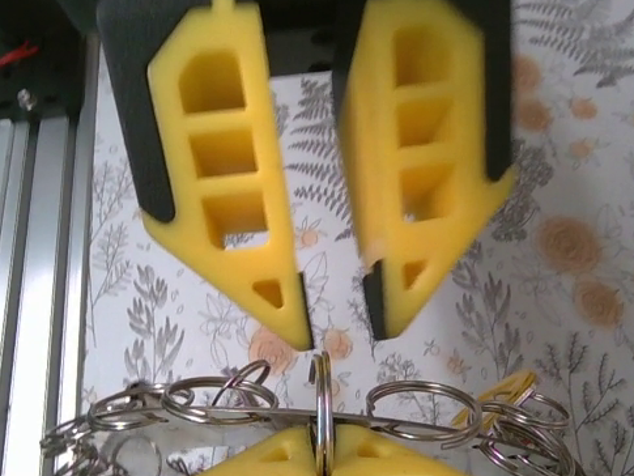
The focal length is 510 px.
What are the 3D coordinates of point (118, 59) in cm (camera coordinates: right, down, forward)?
(-3.3, -2.9, 8.4)

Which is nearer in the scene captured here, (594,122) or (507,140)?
(507,140)

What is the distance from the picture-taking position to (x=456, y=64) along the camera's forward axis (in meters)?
0.090

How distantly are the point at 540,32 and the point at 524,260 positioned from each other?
0.680 feet

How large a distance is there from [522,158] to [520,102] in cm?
5.1

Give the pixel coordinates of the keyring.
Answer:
(220,408)

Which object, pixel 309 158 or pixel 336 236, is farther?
pixel 309 158

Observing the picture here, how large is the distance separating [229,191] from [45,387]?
0.271 metres

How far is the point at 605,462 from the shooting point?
0.268m

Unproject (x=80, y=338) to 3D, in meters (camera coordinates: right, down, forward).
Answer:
(-0.145, 0.061, 0.309)

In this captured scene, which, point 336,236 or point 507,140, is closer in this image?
point 507,140

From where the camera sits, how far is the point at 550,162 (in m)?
0.357

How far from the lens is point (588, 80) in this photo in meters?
0.390

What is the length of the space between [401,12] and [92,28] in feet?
0.232

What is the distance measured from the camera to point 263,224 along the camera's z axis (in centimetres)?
10.3

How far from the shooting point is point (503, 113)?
0.302 ft

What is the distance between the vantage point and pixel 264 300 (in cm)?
9.3

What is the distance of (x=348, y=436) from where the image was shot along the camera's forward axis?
83 mm
